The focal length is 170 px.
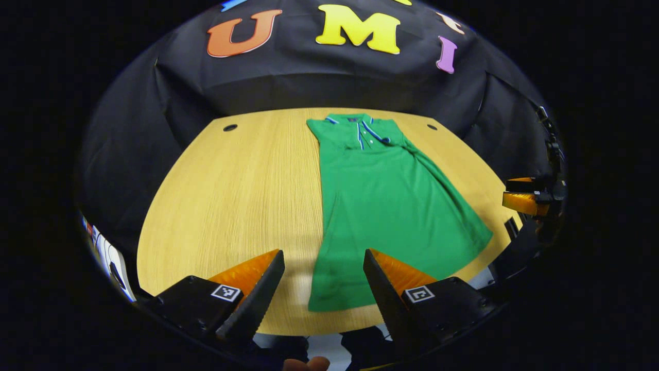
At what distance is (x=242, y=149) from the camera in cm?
36.8

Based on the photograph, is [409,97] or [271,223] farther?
[409,97]

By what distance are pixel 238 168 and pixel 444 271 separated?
438mm

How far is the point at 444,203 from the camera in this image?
264 mm

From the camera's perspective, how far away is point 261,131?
1.446 feet

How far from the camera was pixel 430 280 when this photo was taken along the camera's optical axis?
79 millimetres

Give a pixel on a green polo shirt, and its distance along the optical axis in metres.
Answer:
(392, 201), 0.268 metres

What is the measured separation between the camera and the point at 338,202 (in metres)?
0.262

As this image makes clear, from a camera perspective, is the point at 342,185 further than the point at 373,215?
Yes

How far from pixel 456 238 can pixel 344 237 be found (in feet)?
0.668

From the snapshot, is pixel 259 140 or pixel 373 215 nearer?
pixel 373 215

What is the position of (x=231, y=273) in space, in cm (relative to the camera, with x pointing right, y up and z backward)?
(-7.0, -7.0, -9.0)

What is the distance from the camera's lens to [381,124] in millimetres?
482

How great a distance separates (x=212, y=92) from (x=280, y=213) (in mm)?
654

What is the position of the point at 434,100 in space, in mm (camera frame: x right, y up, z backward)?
(532, 498, -576)

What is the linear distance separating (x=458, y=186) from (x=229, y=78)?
0.855m

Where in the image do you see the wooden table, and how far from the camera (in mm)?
(232, 196), 260 mm

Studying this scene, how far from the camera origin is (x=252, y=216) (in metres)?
0.236

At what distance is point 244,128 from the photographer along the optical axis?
465 millimetres
